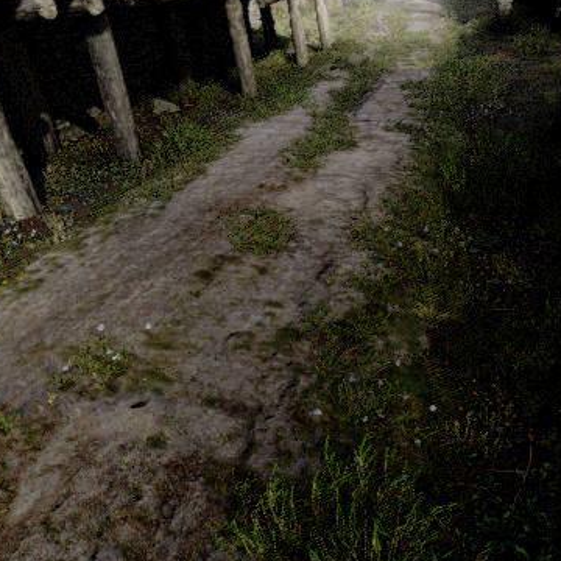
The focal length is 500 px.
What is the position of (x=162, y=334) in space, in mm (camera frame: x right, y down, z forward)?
(-1019, 446, 4806)

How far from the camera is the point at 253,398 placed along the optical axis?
401cm

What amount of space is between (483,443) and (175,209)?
4.95 meters

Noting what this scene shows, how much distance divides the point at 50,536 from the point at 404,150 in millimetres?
6872

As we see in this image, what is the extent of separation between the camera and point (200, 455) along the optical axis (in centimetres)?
366

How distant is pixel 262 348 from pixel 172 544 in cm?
164

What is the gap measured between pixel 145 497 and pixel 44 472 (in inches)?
30.3

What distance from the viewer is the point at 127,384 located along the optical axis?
434 cm

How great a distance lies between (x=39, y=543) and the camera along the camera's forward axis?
3346 mm

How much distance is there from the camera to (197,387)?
13.8 ft

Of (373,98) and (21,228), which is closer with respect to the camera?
(21,228)

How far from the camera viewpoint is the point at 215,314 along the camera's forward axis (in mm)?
4957

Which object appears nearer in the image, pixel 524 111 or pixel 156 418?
pixel 156 418

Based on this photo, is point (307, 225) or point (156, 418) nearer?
point (156, 418)

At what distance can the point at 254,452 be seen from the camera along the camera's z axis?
360 cm

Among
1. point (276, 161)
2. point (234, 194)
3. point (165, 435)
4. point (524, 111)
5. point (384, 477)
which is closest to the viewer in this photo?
point (384, 477)

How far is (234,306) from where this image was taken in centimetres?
502

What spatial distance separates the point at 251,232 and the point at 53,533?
3.68m

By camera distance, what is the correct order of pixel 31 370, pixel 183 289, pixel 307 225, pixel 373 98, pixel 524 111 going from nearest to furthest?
pixel 31 370 < pixel 183 289 < pixel 307 225 < pixel 524 111 < pixel 373 98

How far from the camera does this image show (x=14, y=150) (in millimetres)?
7146

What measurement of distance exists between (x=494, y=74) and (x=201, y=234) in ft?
35.7

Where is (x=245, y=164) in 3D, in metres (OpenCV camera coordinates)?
(-0.53, -1.90, 7.99)

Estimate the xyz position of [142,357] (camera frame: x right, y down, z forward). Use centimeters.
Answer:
(-113, 62, 458)
